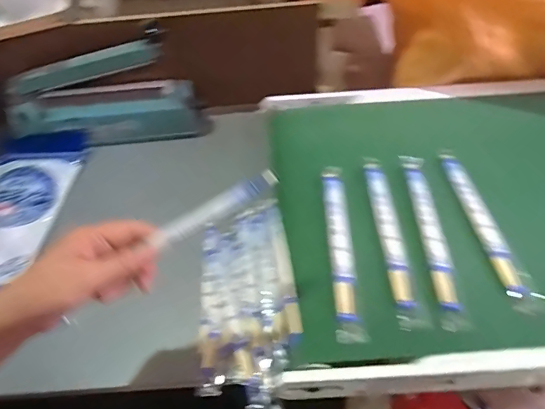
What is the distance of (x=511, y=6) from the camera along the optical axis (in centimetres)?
54.3

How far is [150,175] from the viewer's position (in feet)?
2.524

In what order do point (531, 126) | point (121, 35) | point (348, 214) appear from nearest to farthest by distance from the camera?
point (348, 214), point (531, 126), point (121, 35)

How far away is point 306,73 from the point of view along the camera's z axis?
74.6 centimetres

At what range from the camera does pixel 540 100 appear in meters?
0.622

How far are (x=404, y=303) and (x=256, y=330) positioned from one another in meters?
0.165

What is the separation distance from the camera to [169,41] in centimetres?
67.7

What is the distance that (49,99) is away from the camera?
718mm

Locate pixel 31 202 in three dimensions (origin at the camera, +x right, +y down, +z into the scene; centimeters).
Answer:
(-36.0, -0.2, 65.0)

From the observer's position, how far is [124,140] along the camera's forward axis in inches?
29.90

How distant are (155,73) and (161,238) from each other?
1.403ft

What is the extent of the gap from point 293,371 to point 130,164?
1.683 ft

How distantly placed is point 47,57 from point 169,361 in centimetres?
52.2

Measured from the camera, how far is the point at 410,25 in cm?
62.4

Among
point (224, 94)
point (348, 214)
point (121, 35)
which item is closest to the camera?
point (348, 214)

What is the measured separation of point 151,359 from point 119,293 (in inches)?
6.12

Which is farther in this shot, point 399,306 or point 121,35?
point 121,35

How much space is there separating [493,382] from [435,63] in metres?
0.431

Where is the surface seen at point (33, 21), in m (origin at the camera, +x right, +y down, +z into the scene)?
(-0.358, -0.273, 0.650)

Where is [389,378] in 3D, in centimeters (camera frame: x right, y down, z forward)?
(10.6, 15.7, 39.2)

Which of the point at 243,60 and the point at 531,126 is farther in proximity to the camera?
the point at 243,60

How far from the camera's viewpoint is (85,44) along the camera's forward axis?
699mm

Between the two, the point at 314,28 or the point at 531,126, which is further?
the point at 314,28
